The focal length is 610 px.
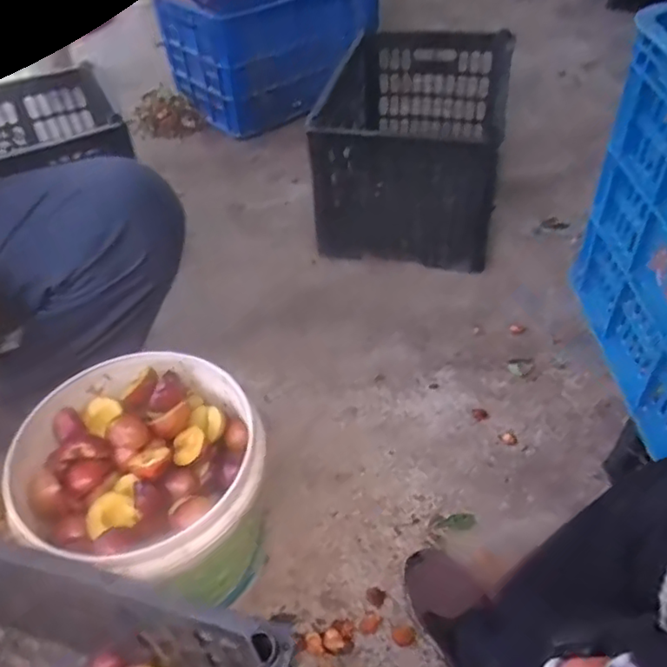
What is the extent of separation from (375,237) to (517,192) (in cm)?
34.8

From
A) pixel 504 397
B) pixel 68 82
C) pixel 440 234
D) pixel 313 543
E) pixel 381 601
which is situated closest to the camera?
pixel 381 601

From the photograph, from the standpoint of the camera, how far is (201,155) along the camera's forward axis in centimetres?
161.0

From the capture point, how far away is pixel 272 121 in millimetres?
1585

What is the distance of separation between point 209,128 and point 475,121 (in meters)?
0.69

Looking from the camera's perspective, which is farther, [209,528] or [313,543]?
[313,543]

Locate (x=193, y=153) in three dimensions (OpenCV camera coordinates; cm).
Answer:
(-37.3, -48.0, 162.1)

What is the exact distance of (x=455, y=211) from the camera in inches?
42.64

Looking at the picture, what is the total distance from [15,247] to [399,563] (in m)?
0.62

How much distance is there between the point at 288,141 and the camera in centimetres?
148.9

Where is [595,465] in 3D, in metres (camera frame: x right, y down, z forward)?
(0.397, 0.201, 0.924)

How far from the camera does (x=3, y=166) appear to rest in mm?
1354

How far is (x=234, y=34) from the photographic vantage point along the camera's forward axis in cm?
140.5

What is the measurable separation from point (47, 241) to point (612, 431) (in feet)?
2.87

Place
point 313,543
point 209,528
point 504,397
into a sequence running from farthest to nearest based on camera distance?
point 504,397 > point 313,543 > point 209,528

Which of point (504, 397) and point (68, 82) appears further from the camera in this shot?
point (68, 82)

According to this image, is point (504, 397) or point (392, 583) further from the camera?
point (504, 397)

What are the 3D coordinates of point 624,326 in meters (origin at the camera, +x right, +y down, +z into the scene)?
(0.304, -0.007, 0.636)

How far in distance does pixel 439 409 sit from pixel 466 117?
76.9 cm

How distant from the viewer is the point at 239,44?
1.42 meters

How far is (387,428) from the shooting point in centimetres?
96.8

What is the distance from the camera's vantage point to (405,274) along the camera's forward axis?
1.20 metres

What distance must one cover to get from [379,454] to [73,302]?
495mm
